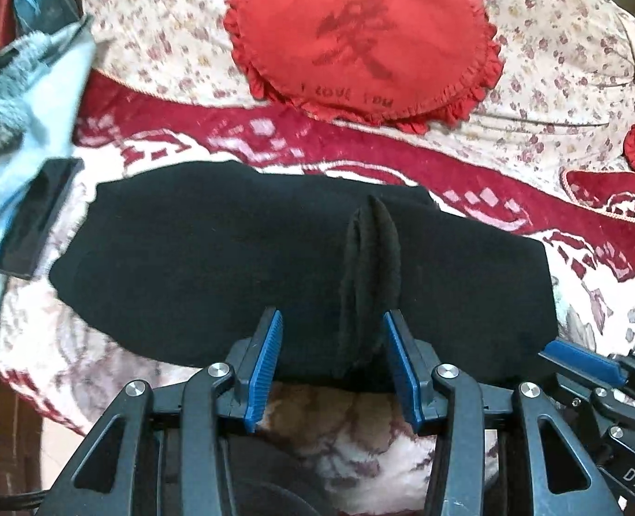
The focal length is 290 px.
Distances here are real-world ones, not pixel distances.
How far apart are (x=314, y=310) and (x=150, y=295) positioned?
0.328 ft

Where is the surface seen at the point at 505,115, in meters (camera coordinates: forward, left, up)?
(0.395, -0.343, 0.261)

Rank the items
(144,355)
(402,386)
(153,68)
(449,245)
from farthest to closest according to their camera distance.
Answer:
(153,68), (449,245), (144,355), (402,386)

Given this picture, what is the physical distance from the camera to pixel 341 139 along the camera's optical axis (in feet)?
0.972

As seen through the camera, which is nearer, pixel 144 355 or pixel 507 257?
pixel 144 355

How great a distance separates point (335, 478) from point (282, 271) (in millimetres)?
150

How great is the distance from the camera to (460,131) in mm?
437

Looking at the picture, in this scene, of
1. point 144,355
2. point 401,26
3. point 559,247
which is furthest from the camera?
point 401,26

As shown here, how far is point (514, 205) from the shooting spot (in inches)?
10.45

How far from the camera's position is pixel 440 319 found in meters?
0.156

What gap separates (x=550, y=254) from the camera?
23.2 cm

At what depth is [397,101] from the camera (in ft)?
1.171

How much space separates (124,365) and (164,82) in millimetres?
483

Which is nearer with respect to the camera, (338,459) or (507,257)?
(338,459)

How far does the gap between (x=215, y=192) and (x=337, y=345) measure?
12.8 centimetres

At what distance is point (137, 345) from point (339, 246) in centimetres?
14.1

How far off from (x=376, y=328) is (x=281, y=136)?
0.744ft

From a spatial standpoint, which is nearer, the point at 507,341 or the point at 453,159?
the point at 507,341

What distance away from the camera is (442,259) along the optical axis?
17.6 centimetres

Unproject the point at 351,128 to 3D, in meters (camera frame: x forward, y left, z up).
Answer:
(0.320, -0.040, 0.156)

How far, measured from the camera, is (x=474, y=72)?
316mm

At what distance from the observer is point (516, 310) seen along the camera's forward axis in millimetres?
165

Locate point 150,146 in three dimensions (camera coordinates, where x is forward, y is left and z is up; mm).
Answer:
(268, 191, 124)
